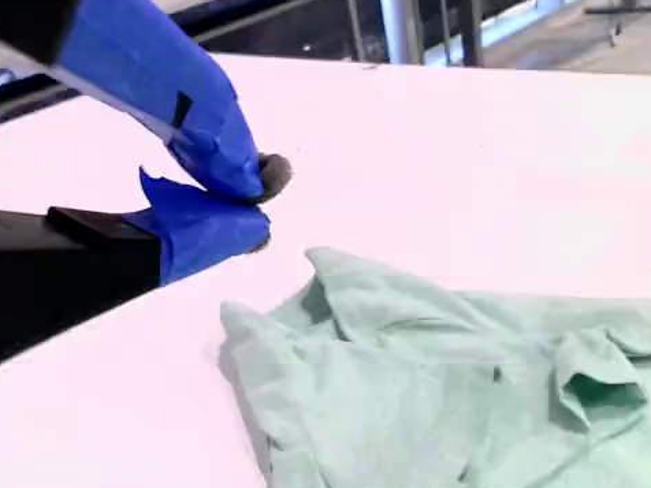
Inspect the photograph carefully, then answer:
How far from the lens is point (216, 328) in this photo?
9.79 inches

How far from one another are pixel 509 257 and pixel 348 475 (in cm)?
12.9

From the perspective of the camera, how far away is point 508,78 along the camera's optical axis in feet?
1.426

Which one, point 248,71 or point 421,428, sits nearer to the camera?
point 421,428

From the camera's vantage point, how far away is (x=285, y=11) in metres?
1.508

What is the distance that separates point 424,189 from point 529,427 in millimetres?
175

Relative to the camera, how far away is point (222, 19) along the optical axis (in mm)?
1416

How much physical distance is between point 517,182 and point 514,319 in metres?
0.122

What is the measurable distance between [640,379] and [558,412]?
3.0 cm

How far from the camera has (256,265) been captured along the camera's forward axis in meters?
0.288

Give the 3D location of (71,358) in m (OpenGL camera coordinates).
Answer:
(-0.107, -0.053, -0.254)

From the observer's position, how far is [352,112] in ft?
1.492

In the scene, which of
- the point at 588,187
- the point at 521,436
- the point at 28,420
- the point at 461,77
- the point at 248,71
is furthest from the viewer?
the point at 248,71

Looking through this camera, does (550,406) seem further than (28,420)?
No

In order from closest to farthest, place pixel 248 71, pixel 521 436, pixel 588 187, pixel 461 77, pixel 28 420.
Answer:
1. pixel 521 436
2. pixel 28 420
3. pixel 588 187
4. pixel 461 77
5. pixel 248 71

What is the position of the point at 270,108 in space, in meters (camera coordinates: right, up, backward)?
(-0.050, 0.134, -0.521)

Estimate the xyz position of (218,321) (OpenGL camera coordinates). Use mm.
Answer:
(-46, -37, -253)

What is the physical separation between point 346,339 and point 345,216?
115mm

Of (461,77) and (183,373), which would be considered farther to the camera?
(461,77)

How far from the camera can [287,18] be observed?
1520mm

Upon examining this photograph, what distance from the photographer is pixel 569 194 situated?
0.279m

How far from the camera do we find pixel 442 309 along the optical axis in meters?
0.207

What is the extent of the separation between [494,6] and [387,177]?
8.067 feet
